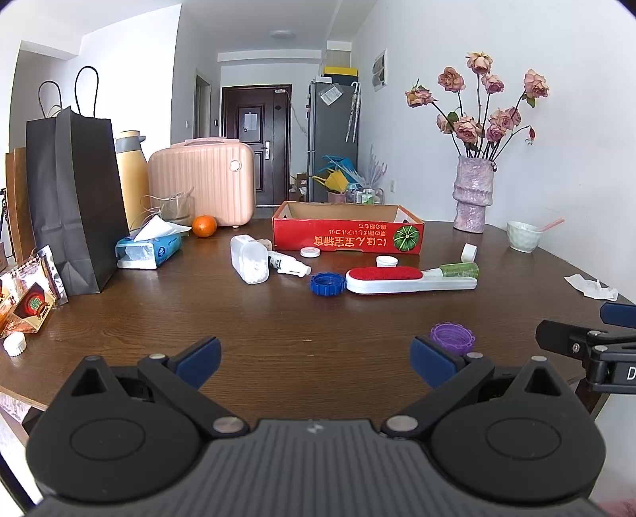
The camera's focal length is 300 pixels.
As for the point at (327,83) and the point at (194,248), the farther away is the point at (327,83).
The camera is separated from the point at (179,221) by 27.5 inches.
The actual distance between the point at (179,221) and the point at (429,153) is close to 55.5 inches.
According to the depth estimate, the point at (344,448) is 2.0 inches from the camera.
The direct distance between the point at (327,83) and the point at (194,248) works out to 119.2 inches.
